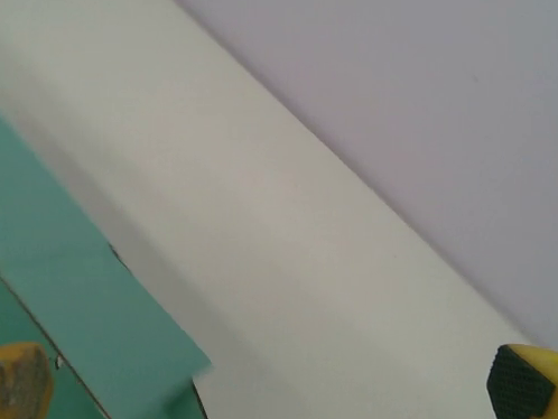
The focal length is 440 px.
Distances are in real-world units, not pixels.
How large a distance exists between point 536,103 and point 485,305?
0.818ft

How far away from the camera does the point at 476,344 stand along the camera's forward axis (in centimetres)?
48.4

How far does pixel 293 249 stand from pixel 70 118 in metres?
0.222

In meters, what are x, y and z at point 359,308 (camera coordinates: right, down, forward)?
(0.074, 0.092, 0.410)

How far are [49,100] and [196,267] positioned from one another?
0.182 meters

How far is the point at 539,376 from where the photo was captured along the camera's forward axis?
80mm

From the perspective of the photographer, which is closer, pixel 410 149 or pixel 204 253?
pixel 204 253

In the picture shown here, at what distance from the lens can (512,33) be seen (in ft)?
1.346

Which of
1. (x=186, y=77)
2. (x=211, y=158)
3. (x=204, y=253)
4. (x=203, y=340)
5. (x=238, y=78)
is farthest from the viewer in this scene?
(x=238, y=78)

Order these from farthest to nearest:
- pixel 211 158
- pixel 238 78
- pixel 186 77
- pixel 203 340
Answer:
pixel 238 78 → pixel 186 77 → pixel 211 158 → pixel 203 340

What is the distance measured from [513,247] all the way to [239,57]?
404mm

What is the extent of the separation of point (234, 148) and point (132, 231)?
0.162 metres

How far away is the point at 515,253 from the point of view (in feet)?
1.689

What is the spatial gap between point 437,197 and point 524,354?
0.462m

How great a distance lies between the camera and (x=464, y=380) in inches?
17.16

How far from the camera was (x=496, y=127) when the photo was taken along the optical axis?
456 mm

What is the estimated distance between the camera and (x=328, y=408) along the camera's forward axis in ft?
1.071

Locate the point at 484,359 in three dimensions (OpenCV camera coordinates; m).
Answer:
(0.222, 0.161, 0.476)

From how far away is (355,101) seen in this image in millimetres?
513

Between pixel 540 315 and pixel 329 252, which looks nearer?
pixel 329 252

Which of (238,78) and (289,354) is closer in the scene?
(289,354)

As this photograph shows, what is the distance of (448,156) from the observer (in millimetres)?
494

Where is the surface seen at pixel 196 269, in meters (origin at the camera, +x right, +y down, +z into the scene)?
(-0.063, 0.046, 0.333)
